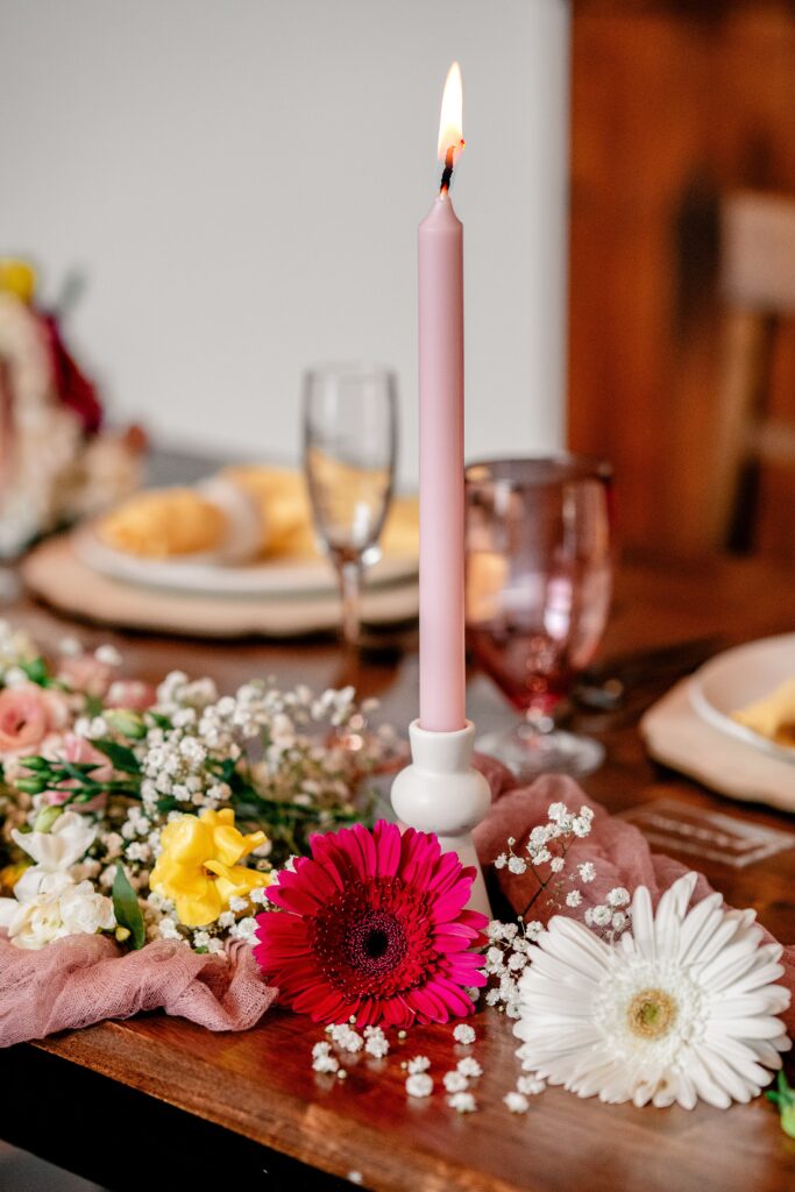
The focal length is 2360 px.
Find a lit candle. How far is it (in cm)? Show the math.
Pixel: (442, 434)
Opposite edges: (442, 730), (456, 62)
Size in pixels = √((456 - 442)² + (730 - 62)²) = 668 px
True size ≈ 30.9 cm
Distance from the camera = focal length × true size / size in pixels = 2360 × 30.9 / 668 = 109.2 cm
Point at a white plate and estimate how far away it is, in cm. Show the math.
Pixel: (228, 574)
Opposite edges: (76, 552), (411, 579)
Size in pixels = √((411 - 76)² + (579 - 552)²) = 336 px
True size ≈ 24.9 cm
Distance from the camera = focal length × true size / size in pixels = 2360 × 24.9 / 336 = 174.9 cm
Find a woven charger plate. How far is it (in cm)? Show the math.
Pixel: (196, 609)
Opposite edges: (23, 581), (413, 616)
Size in pixels = √((413 - 23)² + (616 - 581)²) = 392 px
True size ≈ 28.4 cm
Distance from the camera = focal length × true size / size in pixels = 2360 × 28.4 / 392 = 171.0 cm
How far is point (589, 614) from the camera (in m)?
1.436
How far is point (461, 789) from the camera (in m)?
1.111
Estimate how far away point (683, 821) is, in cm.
133.1
